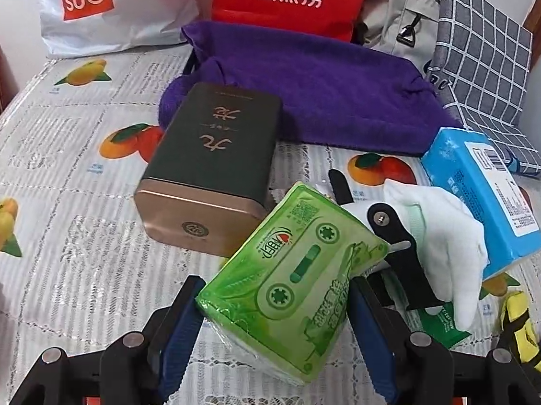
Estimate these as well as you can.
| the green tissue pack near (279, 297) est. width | 4.9 cm |
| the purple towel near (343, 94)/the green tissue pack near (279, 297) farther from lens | the purple towel |
